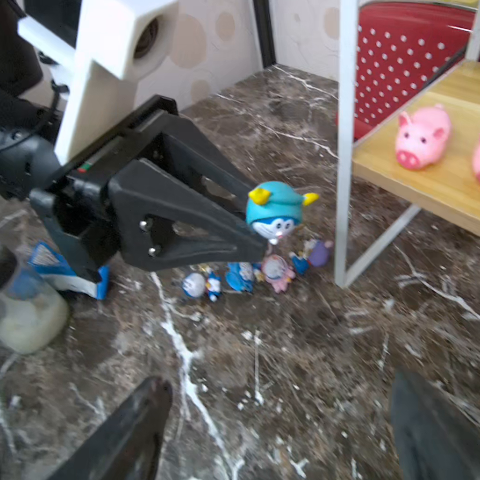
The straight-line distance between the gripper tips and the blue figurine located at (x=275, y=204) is 3 inches.
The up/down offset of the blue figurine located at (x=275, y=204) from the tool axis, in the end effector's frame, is 1 inch up.
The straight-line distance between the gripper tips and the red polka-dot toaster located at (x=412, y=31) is 16 inches.
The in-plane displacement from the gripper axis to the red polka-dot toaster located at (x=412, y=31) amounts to 6 inches right and 4 inches up.
